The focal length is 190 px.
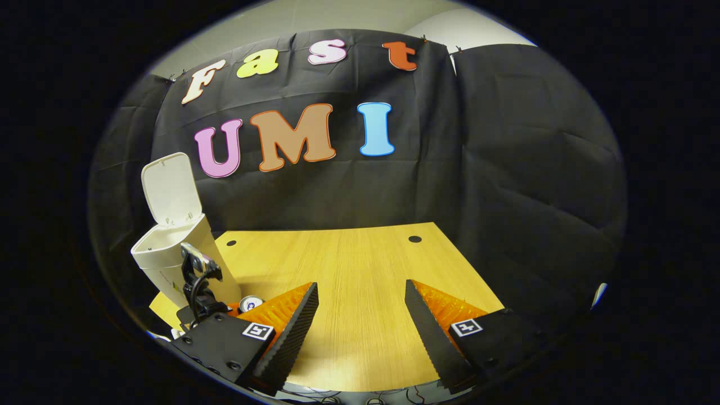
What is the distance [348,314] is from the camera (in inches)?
15.17

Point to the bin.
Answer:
(174, 252)

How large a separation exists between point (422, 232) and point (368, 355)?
0.625 metres

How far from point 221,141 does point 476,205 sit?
129.1cm

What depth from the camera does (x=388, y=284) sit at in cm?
48.2

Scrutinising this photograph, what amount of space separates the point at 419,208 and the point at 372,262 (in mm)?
447

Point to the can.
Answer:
[250, 303]

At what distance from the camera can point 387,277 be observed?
51.4 cm

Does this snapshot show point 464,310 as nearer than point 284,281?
Yes

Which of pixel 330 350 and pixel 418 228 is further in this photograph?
pixel 418 228

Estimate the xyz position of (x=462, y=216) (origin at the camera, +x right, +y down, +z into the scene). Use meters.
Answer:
(0.563, -0.028, 0.862)

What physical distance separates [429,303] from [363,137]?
0.772 meters

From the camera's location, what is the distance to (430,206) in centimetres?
87.2

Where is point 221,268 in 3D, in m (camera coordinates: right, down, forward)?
(-0.331, 0.133, 0.353)

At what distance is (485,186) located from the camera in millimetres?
689

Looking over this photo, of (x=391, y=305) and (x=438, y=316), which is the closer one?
(x=438, y=316)

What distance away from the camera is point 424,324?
0.095m

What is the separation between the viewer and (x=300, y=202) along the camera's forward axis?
2.663 ft

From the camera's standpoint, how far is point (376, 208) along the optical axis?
85.6 cm
